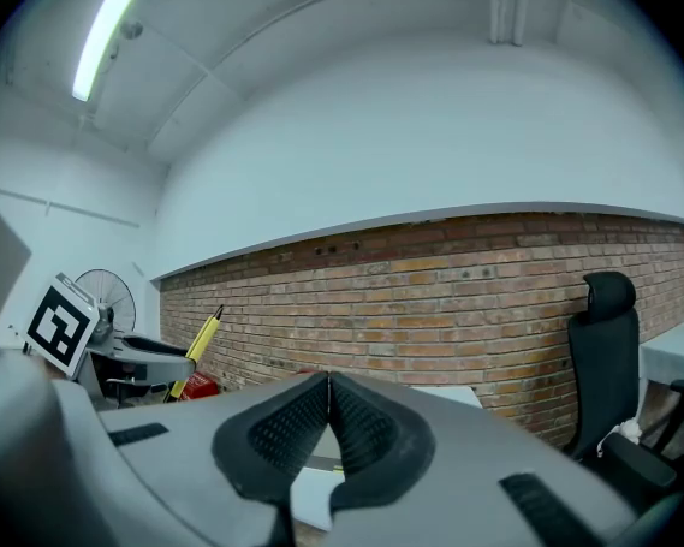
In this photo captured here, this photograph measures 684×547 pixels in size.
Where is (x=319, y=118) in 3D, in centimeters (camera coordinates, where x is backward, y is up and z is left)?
(-78.6, 81.9, 11.2)

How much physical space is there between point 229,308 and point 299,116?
1268 millimetres

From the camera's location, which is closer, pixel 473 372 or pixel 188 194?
pixel 473 372

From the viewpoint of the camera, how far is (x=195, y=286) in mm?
1274

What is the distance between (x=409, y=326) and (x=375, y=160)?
0.67 metres

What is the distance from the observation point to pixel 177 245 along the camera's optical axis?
1219 mm

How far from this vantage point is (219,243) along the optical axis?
962 millimetres

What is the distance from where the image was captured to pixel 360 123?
69.8 centimetres

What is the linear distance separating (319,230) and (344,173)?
10.24 inches

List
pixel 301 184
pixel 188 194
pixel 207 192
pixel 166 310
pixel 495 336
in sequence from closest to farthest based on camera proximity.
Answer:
pixel 495 336, pixel 301 184, pixel 207 192, pixel 188 194, pixel 166 310

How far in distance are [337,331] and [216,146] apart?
68.21 inches

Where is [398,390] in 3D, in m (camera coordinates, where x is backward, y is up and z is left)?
(-0.079, -0.058, -0.029)

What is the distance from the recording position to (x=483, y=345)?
1.858 feet

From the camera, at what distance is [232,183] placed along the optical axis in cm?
98.0

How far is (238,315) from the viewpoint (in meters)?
1.02

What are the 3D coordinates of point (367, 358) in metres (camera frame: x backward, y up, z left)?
(-0.721, -0.359, -0.108)

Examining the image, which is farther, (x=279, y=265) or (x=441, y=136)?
(x=279, y=265)

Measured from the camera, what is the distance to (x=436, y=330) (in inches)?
25.25

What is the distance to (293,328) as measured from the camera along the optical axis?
0.87m

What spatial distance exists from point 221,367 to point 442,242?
1.51m

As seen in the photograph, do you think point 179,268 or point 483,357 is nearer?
point 483,357

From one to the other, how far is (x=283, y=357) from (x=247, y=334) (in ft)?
0.96

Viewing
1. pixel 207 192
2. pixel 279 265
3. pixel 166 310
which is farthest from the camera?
pixel 166 310
